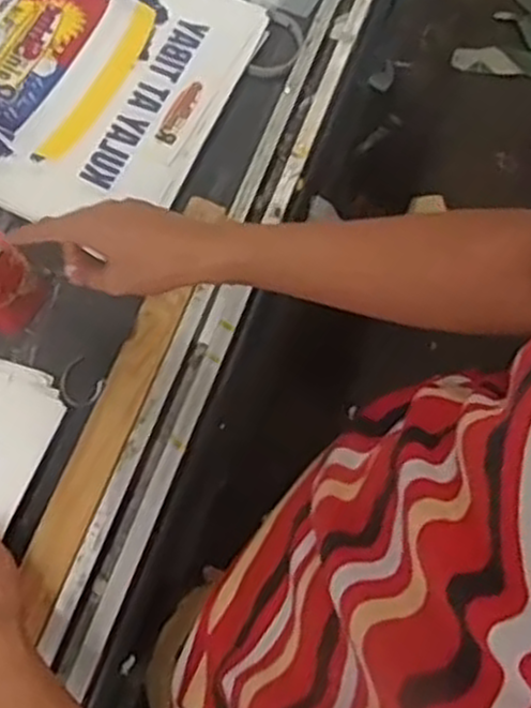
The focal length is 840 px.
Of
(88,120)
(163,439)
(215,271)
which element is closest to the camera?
(215,271)

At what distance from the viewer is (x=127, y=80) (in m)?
0.865

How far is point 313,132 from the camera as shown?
0.846m

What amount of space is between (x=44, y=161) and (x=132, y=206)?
0.675 ft

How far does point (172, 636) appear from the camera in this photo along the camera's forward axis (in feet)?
2.600

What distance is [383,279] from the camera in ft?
1.912

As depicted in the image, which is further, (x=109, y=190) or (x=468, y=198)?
(x=468, y=198)

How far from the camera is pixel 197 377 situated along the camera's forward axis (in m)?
0.752

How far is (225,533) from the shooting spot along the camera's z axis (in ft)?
3.755

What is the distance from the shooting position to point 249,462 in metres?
1.153

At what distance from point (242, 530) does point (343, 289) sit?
0.620 meters

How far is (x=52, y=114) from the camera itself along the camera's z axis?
84.7 centimetres

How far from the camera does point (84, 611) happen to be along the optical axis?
71.1cm

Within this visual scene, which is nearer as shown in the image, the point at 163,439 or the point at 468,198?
the point at 163,439

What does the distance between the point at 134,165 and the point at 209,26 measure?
0.185 metres

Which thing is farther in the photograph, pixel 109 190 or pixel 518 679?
pixel 109 190

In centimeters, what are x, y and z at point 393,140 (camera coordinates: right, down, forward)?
(27.2, -45.5, 177.9)

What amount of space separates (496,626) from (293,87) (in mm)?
675

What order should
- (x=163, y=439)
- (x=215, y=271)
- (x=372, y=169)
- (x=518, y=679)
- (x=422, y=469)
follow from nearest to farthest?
(x=518, y=679), (x=422, y=469), (x=215, y=271), (x=163, y=439), (x=372, y=169)

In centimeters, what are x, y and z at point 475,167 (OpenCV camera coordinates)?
(44.9, -40.0, 180.1)

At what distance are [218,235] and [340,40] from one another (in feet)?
1.235

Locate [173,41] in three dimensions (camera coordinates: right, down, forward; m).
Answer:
(-0.098, -0.336, 0.876)

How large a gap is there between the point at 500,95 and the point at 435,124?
156mm
